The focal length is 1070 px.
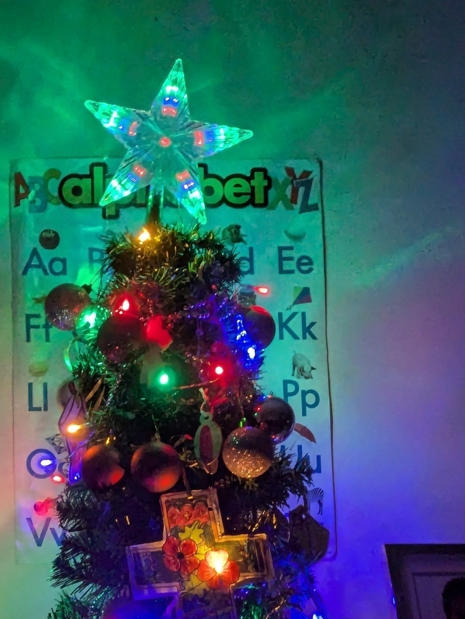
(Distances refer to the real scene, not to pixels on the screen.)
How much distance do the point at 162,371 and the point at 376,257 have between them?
81 cm

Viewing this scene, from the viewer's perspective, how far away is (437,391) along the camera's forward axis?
2.39 meters

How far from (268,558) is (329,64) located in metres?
1.23

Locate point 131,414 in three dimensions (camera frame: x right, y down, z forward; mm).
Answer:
(-172, 178, 1813)

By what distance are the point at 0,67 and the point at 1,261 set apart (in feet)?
1.44

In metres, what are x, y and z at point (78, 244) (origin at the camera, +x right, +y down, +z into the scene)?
(-0.33, -0.14, 2.33)

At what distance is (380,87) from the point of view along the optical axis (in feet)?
8.25

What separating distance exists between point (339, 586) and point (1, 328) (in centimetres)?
91

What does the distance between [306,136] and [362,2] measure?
1.12 ft

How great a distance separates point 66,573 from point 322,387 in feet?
2.48

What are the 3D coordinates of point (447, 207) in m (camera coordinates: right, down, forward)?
(0.48, -0.22, 2.48)

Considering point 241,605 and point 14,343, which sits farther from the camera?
point 14,343

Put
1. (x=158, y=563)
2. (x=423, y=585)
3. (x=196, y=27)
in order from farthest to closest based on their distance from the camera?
1. (x=196, y=27)
2. (x=423, y=585)
3. (x=158, y=563)

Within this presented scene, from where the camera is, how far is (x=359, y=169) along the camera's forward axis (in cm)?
247

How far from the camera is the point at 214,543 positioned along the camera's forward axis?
172 cm

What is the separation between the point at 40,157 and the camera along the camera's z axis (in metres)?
2.38

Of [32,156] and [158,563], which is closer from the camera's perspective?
[158,563]

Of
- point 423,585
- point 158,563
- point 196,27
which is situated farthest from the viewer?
point 196,27

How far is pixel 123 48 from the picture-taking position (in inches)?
96.4

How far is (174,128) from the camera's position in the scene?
215cm

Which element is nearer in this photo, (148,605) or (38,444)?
(148,605)

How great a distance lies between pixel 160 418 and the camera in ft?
5.92

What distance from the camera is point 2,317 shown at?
2.30 meters
